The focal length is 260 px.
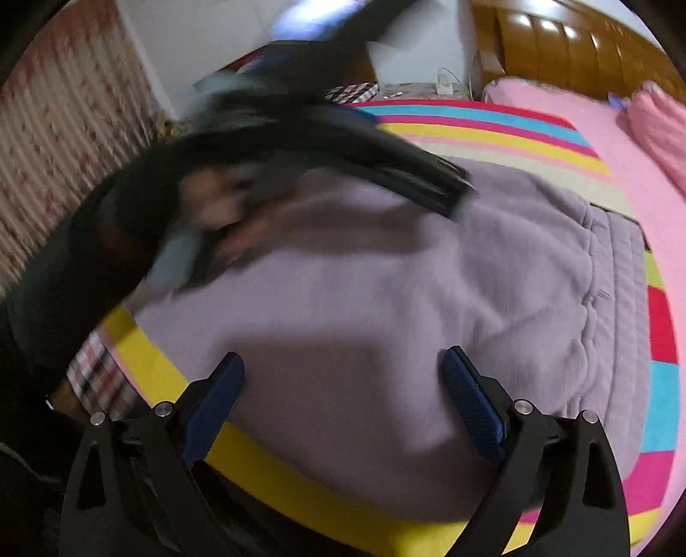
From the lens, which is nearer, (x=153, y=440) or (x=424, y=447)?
(x=153, y=440)

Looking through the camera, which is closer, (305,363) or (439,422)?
(439,422)

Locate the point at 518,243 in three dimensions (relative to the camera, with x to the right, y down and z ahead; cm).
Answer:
(9.6, -2.3, 12.3)

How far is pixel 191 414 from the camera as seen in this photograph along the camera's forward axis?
6.6 centimetres

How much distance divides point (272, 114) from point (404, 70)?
1587mm

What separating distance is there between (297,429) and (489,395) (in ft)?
0.27

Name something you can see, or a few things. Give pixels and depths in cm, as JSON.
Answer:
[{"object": "pants", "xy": [386, 300], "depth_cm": 12.9}]

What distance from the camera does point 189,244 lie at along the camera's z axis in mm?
148

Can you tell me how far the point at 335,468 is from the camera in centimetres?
9.1

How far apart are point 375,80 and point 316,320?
1.65 m

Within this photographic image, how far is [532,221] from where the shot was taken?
13.1cm

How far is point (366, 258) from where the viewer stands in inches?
5.92

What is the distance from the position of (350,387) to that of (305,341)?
3.4cm

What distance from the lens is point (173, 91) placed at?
157.7 centimetres

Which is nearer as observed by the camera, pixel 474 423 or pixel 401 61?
pixel 474 423

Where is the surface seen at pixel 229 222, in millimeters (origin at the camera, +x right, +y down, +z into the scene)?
(-67, -35, 139)

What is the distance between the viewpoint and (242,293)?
16.0 cm

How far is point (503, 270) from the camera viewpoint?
0.386 feet
